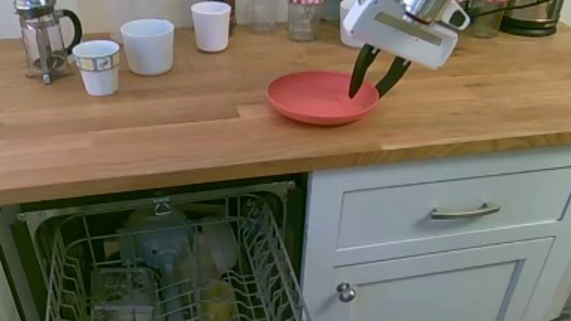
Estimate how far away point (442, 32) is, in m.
0.944
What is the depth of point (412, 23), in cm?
92.8
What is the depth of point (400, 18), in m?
0.919
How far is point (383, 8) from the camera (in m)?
0.898
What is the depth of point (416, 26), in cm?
93.4
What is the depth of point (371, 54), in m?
0.956
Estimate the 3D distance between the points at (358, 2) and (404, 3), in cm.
7.1
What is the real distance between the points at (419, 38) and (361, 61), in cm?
9.9
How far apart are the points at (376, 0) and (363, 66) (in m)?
0.113
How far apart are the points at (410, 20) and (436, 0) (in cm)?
4.7
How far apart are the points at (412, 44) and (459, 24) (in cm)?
7.8
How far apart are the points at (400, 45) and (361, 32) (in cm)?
7.8
